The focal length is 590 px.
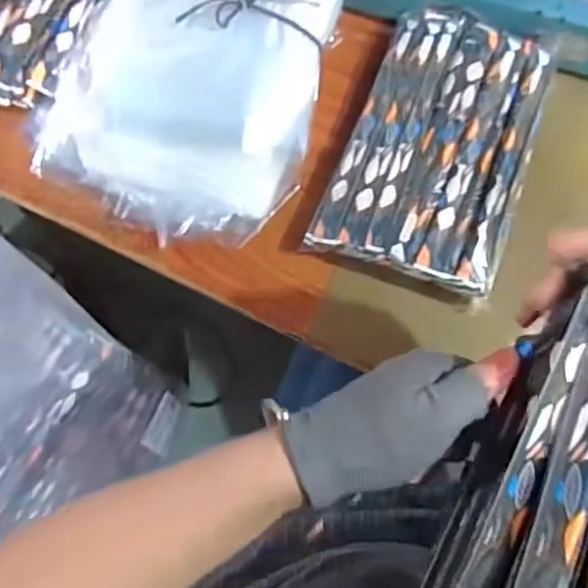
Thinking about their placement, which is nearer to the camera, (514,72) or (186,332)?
(514,72)

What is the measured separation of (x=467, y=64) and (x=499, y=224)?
14.6cm

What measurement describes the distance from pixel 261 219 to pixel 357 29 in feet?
0.74

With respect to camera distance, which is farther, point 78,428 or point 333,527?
point 78,428

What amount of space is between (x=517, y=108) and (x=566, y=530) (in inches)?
13.93

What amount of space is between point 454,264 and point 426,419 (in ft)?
0.69

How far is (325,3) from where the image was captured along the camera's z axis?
1.748ft

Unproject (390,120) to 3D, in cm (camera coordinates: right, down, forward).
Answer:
(8.4, -15.2, 49.9)

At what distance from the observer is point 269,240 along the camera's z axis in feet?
1.74

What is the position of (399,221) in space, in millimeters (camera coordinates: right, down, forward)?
(87, -60, 475)

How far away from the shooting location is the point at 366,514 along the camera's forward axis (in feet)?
1.58

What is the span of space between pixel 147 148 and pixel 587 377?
399mm

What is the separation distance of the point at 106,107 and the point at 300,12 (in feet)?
0.64

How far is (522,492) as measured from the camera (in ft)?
0.95

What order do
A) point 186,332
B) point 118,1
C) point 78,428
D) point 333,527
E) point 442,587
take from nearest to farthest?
point 442,587 → point 333,527 → point 118,1 → point 78,428 → point 186,332

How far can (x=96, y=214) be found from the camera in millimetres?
553

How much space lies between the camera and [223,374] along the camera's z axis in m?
1.05

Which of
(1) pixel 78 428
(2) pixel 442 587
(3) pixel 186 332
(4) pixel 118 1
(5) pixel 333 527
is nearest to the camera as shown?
(2) pixel 442 587

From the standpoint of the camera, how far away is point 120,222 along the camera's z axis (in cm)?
54.7

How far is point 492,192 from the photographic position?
0.48 metres

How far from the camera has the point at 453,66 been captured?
503mm

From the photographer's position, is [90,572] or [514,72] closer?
[90,572]

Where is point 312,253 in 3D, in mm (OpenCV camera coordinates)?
(18, -37, 518)
